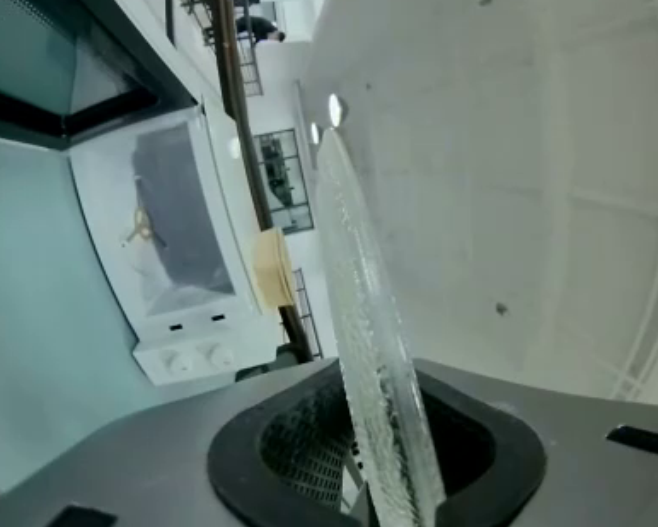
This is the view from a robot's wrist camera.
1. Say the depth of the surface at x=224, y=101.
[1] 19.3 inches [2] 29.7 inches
2
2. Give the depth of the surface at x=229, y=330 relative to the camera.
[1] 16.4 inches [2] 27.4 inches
1
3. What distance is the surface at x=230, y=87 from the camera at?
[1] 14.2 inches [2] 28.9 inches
2
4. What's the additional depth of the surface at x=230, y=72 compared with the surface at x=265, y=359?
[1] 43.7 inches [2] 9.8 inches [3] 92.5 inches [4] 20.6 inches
2
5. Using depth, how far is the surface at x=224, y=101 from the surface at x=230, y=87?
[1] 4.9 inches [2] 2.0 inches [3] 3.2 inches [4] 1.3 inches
2
